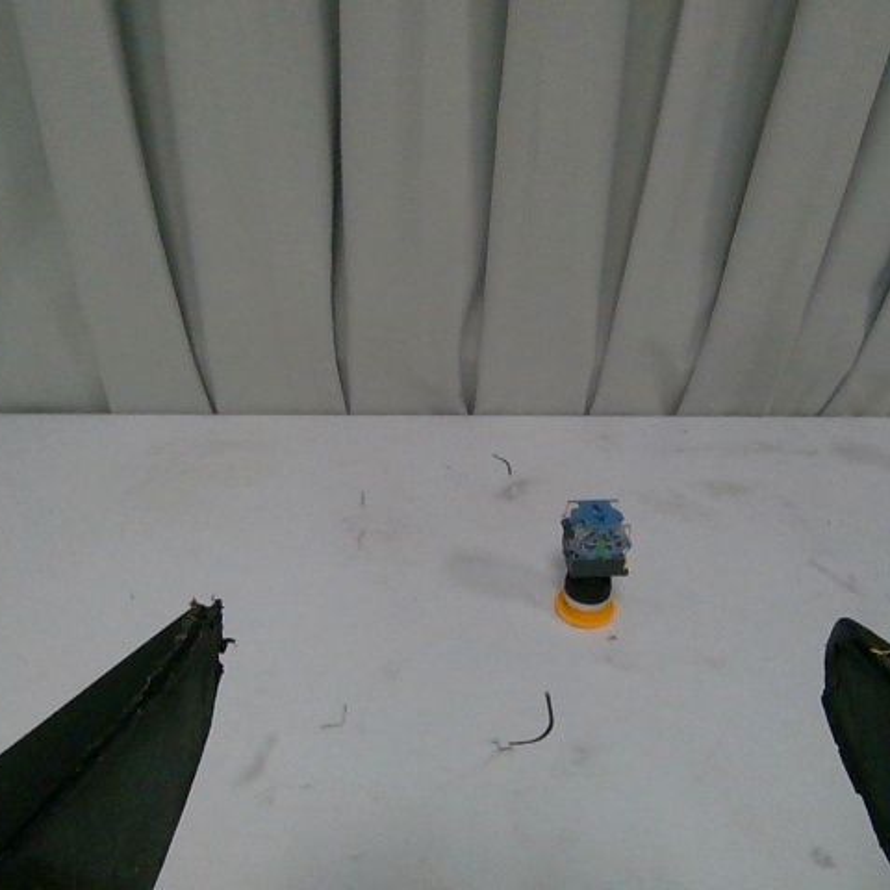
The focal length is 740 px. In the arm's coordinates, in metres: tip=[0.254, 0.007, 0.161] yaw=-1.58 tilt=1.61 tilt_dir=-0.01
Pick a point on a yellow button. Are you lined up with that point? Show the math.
Yellow button: at (592, 559)
Going straight down, the gripper lands: below the picture
Gap right in the picture ≈ 0.080 m
Gap up in the picture ≈ 0.276 m
Picture right, in the arm's axes = (cos(yaw), sin(yaw)) = (cos(-1.58), sin(-1.58)) = (-0.009, -1.000)
Picture up, in the arm's axes = (-sin(yaw), cos(yaw)) = (1.000, -0.009)
Move = gap right × picture right + gap up × picture up = 0.080 × (-0.009, -1.000) + 0.276 × (1.000, -0.009) = (0.275, -0.082) m
Target = tip + move = (0.254, 0.007) + (0.275, -0.082) = (0.529, -0.075) m
Length of the move = √(0.275² + (-0.082)²) = 0.287 m
Lined up (within 0.02 m)? 0.287 ≥ 0.02, so no
